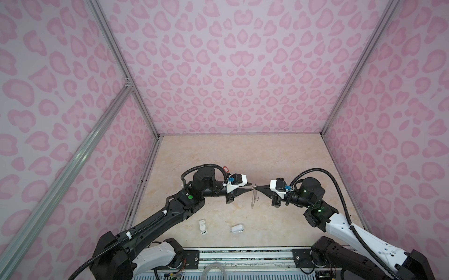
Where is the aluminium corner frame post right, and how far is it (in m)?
(392, 4), 0.692 m
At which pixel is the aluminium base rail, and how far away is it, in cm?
(189, 263), 73.7 cm
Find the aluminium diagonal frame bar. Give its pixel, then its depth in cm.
(81, 149), 63.7 cm
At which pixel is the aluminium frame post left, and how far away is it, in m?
(106, 27), 0.740 m
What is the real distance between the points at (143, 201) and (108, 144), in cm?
34.7
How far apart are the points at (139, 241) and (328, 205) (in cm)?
58.0
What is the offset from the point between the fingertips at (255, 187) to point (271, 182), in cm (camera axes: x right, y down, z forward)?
4.2, -3.6, -9.7
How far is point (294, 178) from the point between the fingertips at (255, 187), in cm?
16.9
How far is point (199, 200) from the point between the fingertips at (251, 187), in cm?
21.2
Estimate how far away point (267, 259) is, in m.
0.76
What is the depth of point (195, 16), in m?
0.75
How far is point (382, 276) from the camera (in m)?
0.47
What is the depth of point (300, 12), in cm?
74.6
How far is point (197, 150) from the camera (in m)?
1.14
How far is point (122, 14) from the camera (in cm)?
73.9
